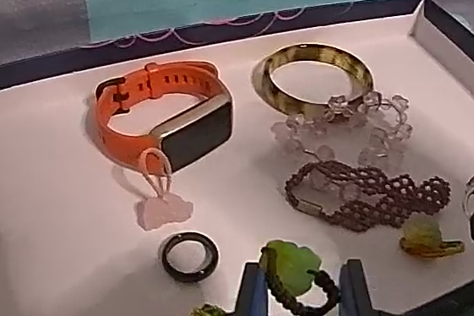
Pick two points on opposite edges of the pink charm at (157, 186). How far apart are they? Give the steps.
True span ≈ 3.2 cm
Edge pixels: (148, 149), (167, 223)
Apparent span = √((167 − 148)² + (223 − 149)²) = 76 px
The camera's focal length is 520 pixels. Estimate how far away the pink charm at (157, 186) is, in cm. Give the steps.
Depth = focal length × true span / apparent span = 520 × 3.2 / 76 = 21.9 cm
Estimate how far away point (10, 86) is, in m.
0.234
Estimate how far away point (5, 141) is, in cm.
22.7
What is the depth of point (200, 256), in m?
0.198
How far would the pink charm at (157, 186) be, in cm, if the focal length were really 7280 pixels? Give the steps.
Depth = focal length × true span / apparent span = 7280 × 3.2 / 76 = 306.5 cm
